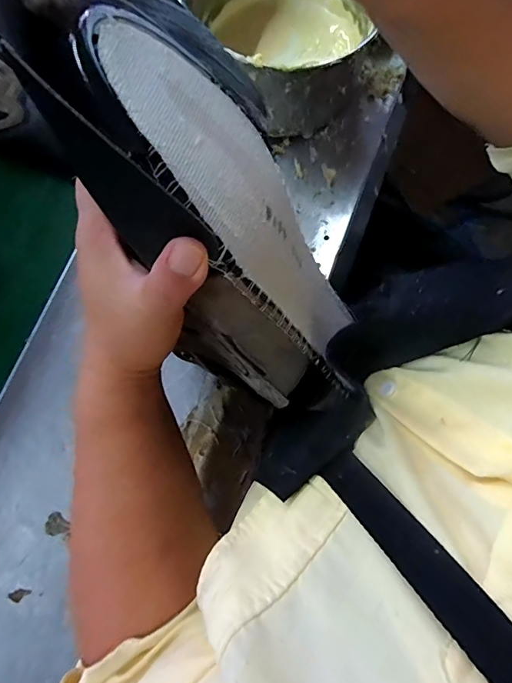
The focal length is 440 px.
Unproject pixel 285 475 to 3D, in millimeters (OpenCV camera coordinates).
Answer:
(17, 73, 252)

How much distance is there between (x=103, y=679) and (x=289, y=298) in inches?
8.63

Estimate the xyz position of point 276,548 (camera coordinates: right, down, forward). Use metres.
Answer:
(0.011, 0.099, 0.227)

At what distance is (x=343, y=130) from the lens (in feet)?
1.390

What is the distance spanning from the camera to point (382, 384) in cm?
26.9

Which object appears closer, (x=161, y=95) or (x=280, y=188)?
(x=161, y=95)

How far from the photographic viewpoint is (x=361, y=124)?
1.382 feet

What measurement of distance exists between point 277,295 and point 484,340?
0.362 ft

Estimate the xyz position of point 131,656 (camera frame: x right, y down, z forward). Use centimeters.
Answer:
(-6.3, 16.1, 25.0)

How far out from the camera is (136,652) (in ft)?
0.824

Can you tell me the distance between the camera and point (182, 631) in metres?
0.256

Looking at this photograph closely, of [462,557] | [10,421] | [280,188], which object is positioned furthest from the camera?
[10,421]

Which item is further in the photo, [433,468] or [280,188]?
[280,188]

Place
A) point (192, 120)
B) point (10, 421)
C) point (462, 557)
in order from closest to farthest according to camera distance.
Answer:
point (462, 557) → point (192, 120) → point (10, 421)

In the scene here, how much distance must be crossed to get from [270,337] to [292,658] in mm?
142

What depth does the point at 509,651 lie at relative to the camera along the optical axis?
5.75 inches

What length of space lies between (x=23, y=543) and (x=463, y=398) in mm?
370

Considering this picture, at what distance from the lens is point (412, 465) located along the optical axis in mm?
213

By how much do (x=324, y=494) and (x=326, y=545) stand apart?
0.023 metres

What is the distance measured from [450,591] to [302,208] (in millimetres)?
339

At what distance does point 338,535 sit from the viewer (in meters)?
0.210

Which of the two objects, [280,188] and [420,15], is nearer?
[420,15]

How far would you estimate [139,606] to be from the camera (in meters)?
0.257
